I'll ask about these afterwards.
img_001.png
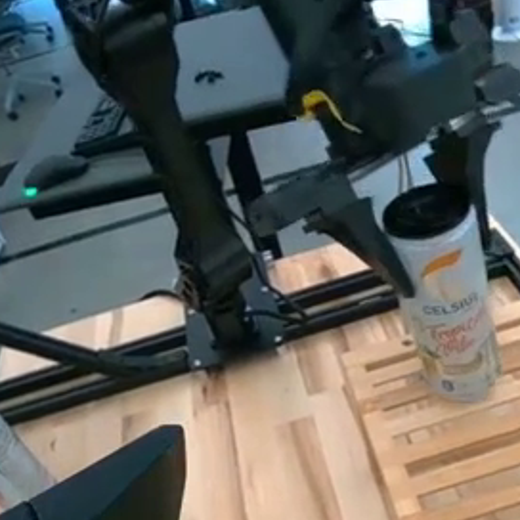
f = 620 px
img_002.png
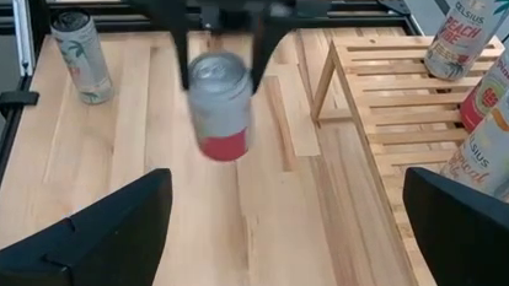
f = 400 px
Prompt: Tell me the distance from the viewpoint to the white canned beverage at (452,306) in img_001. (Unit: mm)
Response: The white canned beverage at (452,306) in img_001 sits about 397 millimeters away.

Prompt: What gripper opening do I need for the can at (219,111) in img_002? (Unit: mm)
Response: It's about 61 millimeters across.

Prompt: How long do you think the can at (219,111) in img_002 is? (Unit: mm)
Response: 118 millimeters, roughly.

